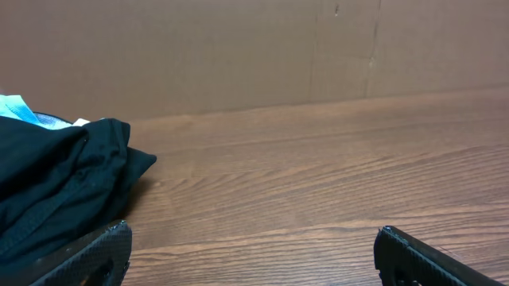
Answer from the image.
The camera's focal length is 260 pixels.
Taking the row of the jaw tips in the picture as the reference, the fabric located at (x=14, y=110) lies above it.
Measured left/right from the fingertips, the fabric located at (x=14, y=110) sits 30.0 cm left.
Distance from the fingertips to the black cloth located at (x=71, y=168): 25.1 cm.
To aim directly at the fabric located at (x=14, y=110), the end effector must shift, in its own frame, down.
